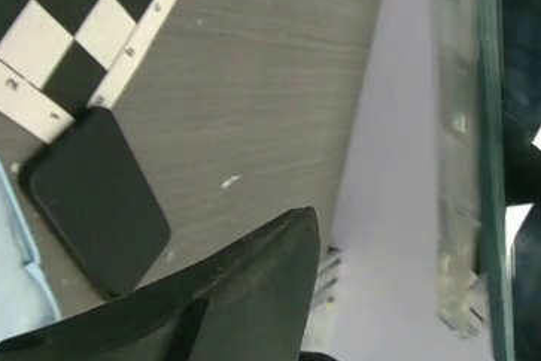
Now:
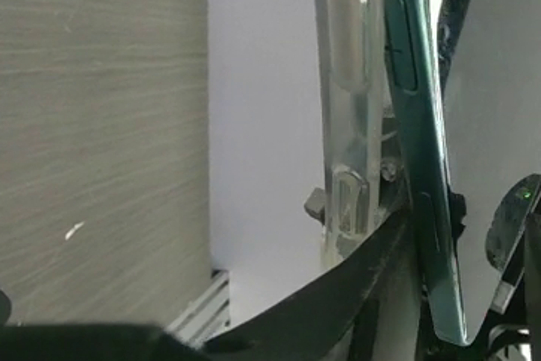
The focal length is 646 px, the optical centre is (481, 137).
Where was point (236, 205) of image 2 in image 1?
[363, 191]
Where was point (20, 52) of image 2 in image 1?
[227, 15]
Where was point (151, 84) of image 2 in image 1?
[319, 64]
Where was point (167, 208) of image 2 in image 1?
[307, 179]
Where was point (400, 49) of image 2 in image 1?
moved
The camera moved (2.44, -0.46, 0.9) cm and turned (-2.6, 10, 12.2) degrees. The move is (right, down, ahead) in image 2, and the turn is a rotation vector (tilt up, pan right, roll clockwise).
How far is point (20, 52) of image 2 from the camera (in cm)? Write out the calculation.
In image 1: (227, 15)
Lens distortion: too large to triangulate
Depth by eye ≈ 46.5 cm
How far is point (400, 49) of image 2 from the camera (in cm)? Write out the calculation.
In image 1: it moved, so can't triangulate
Depth by eye ≈ 12.5 cm
